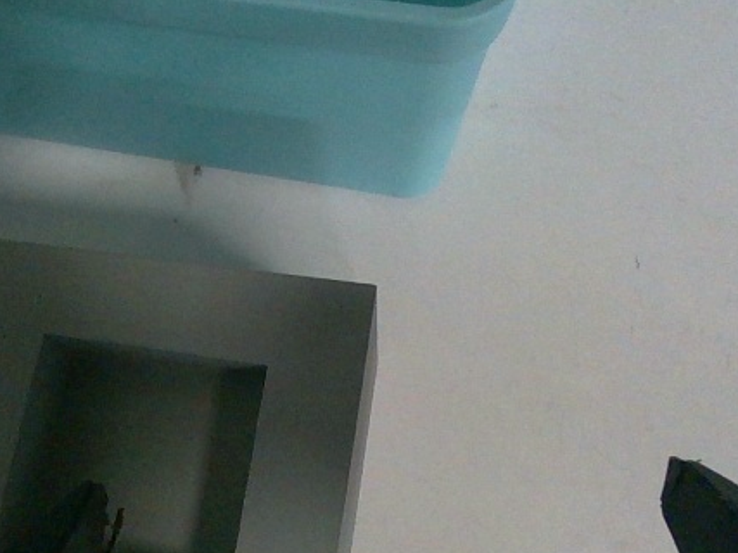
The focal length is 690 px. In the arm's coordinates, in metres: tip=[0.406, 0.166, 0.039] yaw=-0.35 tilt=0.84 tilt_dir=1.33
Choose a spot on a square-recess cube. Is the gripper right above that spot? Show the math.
Square-recess cube: pixel (292, 464)
Spot straight below the gripper: (362, 506)
Error right in the image ~ -0.014 m
Error up in the image ~ 0.009 m
Image right, in the arm's axes = (cos(yaw), sin(yaw)) = (cos(-0.35), sin(-0.35)) = (0.939, -0.343)
Image up, in the arm's axes = (-sin(yaw), cos(yaw)) = (0.343, 0.939)
Move = error right * image right + error up * image up = -0.014 * (0.939, -0.343) + 0.009 * (0.343, 0.939) = (-0.010, 0.013) m
Target = tip + move = (0.406, 0.166) + (-0.010, 0.013) = (0.396, 0.179) m
Length of the move = sqrt((-0.010)**2 + 0.013**2) = 0.016 m
Lined up (within 0.02 m)? 0.016 < 0.02, so yes
